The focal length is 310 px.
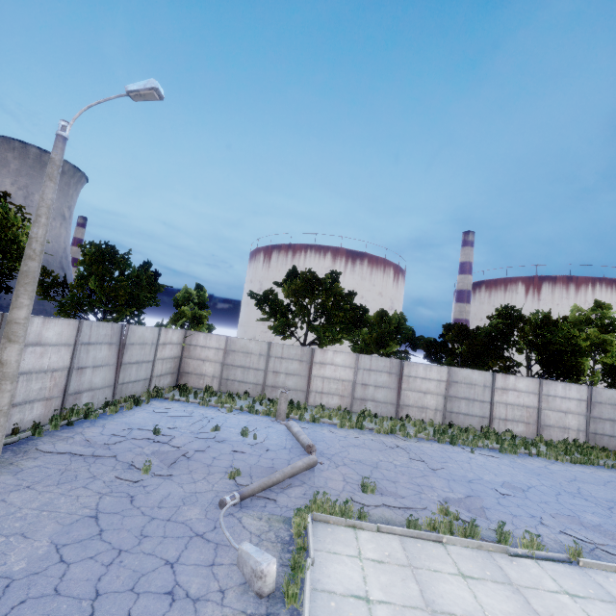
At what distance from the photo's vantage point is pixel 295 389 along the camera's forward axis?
20016 mm

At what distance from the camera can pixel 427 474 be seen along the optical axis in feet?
36.4

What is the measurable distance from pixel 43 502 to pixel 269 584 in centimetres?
530

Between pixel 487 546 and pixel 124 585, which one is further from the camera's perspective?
pixel 487 546

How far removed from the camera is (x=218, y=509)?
7148 millimetres

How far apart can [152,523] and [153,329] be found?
39.6 ft

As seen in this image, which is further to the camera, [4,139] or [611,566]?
[4,139]

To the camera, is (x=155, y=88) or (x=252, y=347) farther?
(x=252, y=347)

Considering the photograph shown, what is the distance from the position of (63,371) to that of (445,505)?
13390mm

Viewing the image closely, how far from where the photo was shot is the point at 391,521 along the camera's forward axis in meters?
7.66

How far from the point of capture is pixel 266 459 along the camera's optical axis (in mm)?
10398

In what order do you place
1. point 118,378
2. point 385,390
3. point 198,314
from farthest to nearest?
point 198,314 → point 385,390 → point 118,378

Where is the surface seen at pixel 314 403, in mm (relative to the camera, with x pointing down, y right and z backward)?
(6190, 404, -19906)

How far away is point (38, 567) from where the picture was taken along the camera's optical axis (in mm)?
4910

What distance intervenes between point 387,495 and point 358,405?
10810 millimetres

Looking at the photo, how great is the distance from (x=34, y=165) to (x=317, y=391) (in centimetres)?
10247

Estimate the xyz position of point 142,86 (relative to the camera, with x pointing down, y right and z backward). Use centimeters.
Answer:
(-576, -428, -799)

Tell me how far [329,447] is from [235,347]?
33.3ft

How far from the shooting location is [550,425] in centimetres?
1916

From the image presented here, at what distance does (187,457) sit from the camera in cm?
964

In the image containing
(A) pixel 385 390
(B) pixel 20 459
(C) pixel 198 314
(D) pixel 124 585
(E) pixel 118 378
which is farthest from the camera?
(C) pixel 198 314

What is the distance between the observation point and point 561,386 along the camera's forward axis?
19375 mm

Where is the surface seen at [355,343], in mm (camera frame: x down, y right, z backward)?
(3073, 4167, -26938)
